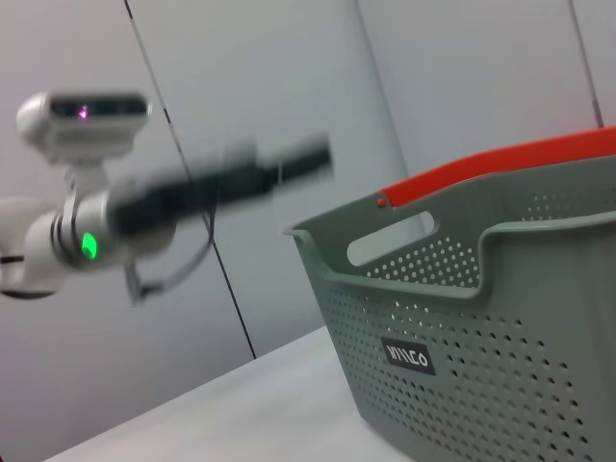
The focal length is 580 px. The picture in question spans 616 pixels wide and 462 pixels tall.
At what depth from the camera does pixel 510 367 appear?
1.005ft

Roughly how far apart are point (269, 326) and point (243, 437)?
34.3 centimetres

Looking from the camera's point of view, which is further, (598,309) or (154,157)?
(154,157)

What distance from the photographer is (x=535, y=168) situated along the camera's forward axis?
1.869 ft

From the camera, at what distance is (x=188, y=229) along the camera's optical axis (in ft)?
2.84

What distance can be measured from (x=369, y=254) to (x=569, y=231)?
70.4cm

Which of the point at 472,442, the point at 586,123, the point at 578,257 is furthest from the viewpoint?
the point at 586,123

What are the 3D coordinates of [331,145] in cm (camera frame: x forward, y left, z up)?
(91.2, -2.7, 13.6)

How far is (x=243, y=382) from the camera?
0.72m

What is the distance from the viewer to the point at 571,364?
0.27 metres

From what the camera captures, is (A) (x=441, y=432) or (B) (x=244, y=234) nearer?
(A) (x=441, y=432)

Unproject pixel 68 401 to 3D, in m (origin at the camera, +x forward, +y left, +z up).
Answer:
(0.841, 0.350, -0.242)

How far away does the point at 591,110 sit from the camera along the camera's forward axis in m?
0.56

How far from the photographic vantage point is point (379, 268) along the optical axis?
1.941ft

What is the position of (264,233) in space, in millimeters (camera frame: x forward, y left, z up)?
(897, 77, -2)

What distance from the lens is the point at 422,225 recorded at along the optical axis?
37.72 inches

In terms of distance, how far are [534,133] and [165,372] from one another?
609 mm

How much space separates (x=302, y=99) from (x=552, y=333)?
0.68 m

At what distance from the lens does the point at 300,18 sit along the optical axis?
0.88 m

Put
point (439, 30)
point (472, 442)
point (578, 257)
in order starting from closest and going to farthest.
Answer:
point (578, 257) < point (472, 442) < point (439, 30)

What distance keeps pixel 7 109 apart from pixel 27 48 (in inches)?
3.35

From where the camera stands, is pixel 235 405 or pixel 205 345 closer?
pixel 235 405
